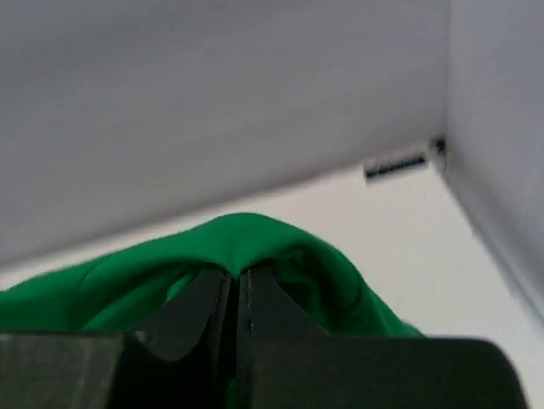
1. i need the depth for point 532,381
I'd estimate 20.3 in.
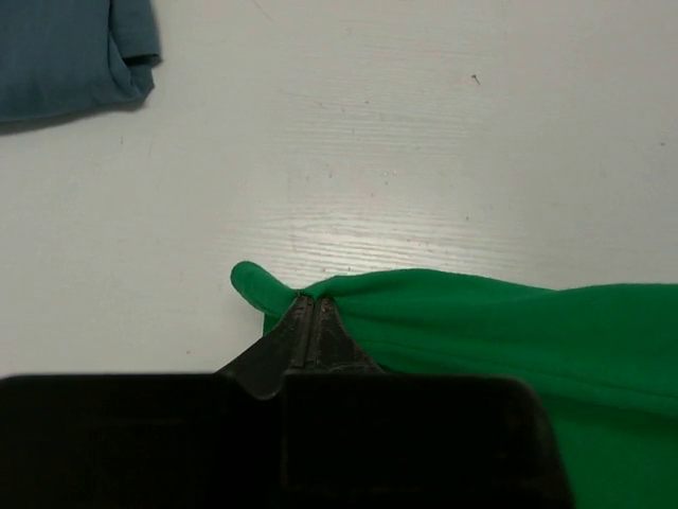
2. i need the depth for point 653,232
I'd estimate 12.1 in.
